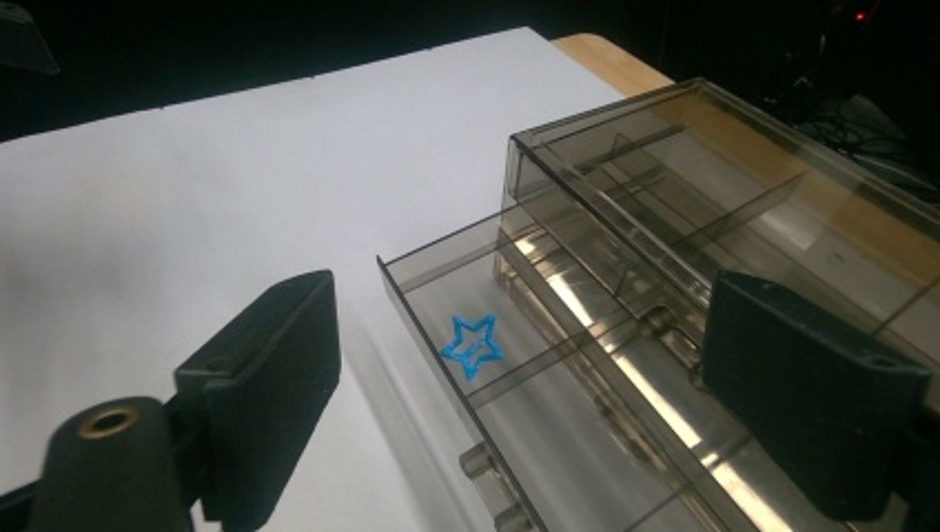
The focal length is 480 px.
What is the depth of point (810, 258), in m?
0.227
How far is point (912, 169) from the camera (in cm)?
150.5
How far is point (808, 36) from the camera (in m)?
1.506
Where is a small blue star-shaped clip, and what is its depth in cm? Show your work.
Location: (482, 351)
Edge pixels: (472, 324), (472, 380)
Size in the image = 380 - 324 = 56 px
Real size ≈ 3.1 cm
Depth = focal length * real size / size in the image = 480 * 3.1 / 56 = 26.6 cm
